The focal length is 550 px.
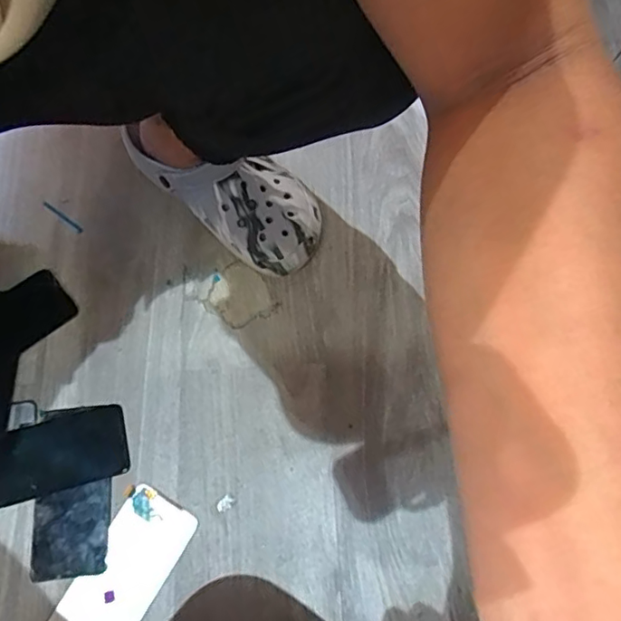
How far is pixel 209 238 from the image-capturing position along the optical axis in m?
0.620

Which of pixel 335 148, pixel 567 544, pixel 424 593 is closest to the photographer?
pixel 567 544

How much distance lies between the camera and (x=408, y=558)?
20.70 inches

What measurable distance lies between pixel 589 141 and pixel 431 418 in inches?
16.50

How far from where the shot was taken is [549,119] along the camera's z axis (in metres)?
0.187

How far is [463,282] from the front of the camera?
19.9 cm

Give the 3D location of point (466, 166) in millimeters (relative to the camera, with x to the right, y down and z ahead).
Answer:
(60, -56, 209)

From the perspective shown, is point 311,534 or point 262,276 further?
point 262,276

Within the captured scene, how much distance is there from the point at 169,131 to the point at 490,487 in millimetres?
474

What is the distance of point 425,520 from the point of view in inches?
21.04

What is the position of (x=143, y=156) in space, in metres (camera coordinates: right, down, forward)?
(-0.191, -0.177, 0.616)

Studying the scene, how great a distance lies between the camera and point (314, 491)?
54.4 cm

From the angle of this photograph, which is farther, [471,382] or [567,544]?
[471,382]

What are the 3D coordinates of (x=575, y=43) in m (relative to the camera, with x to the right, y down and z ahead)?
(0.095, -0.096, 0.192)

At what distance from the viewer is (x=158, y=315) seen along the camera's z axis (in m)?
0.595

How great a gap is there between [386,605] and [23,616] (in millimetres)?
328

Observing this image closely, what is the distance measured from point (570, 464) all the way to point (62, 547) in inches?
20.02

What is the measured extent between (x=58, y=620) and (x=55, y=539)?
0.219ft

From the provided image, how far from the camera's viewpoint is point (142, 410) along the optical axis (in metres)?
0.566

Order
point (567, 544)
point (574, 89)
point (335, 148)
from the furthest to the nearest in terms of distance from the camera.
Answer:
point (335, 148) > point (574, 89) > point (567, 544)

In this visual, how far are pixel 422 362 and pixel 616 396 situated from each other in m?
0.428

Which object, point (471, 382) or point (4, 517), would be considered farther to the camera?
point (4, 517)

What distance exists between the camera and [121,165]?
652mm
